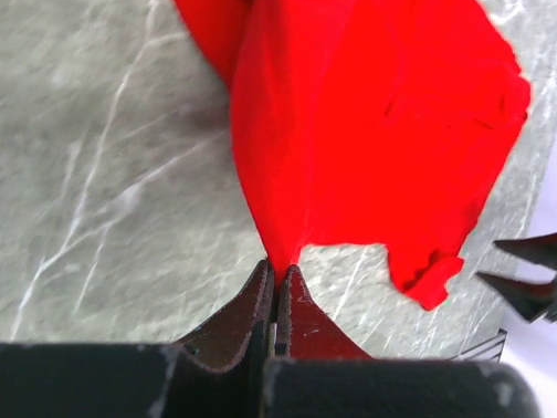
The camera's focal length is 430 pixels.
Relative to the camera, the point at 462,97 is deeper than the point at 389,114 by 6.2 centimetres.
